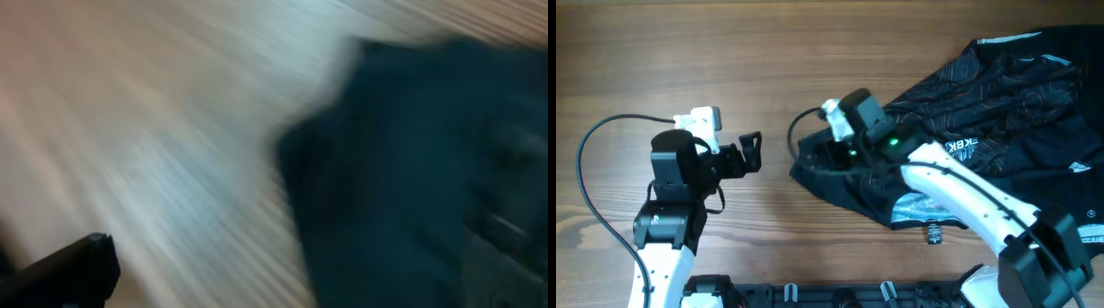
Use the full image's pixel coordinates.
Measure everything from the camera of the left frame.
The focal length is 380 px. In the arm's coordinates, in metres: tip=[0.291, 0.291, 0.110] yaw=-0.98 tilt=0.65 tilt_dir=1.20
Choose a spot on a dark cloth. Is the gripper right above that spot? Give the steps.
Dark cloth: at (423, 186)
Going straight down, the gripper lands at: (381, 198)
Offset right in the image ≈ 0.022 m
Offset up in the image ≈ 0.007 m
Image right, in the arm's axes = (cos(yaw), sin(yaw)) = (cos(-0.98), sin(-0.98)) = (0.557, -0.830)
Image up, in the arm's axes = (-sin(yaw), cos(yaw)) = (0.830, 0.557)
Move = offset right * image right + offset up * image up = 0.022 * (0.557, -0.830) + 0.007 * (0.830, 0.557) = (0.018, -0.014) m
New position = tip + move = (0.291, 0.291) + (0.018, -0.014) = (0.309, 0.277) m
Length of the move = sqrt(0.018^2 + (-0.014)^2) = 0.023 m
Lined up (within 0.02 m)? 0.023 >= 0.02, so no
